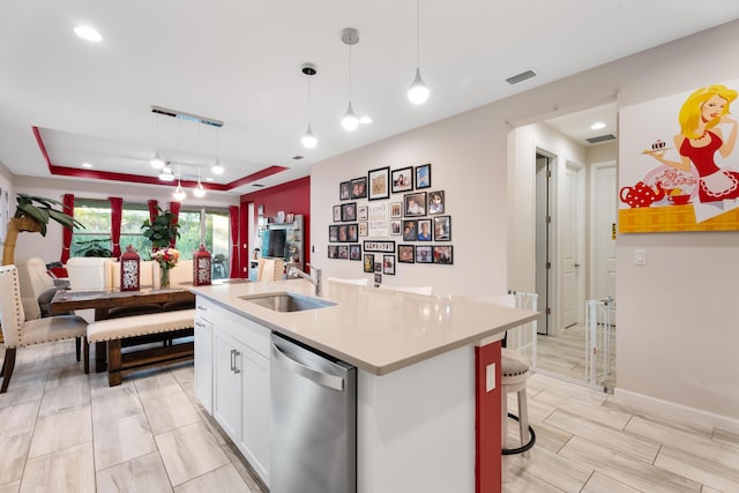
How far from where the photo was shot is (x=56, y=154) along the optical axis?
5664 mm

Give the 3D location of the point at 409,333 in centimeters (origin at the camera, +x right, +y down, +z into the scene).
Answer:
(15, 34, 128)

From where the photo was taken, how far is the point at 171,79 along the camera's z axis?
9.29ft

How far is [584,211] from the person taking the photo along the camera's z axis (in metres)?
4.90

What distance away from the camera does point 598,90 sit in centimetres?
266

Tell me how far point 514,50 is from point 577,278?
3.68 m

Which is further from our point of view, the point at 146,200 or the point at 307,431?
the point at 146,200

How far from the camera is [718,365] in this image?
2174 millimetres

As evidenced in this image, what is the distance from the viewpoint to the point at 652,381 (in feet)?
7.99

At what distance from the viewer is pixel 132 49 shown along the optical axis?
7.82 ft

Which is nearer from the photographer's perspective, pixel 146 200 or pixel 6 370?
pixel 6 370

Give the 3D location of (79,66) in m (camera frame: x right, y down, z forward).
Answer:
(-2.31, -1.43, 2.61)

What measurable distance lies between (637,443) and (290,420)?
7.05 ft

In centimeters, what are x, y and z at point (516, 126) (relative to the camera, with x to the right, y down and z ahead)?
(144, -118, 321)

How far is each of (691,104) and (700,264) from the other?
1100mm

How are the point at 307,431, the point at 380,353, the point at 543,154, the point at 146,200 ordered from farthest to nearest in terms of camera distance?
1. the point at 146,200
2. the point at 543,154
3. the point at 307,431
4. the point at 380,353

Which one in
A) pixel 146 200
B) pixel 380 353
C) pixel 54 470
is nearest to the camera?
pixel 380 353

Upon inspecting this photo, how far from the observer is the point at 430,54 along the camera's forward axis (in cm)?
248

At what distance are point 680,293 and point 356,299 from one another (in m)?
2.30

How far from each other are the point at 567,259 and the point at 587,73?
2.67m

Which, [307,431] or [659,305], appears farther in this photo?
[659,305]

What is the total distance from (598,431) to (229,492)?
89.4 inches

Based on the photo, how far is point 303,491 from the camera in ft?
4.18
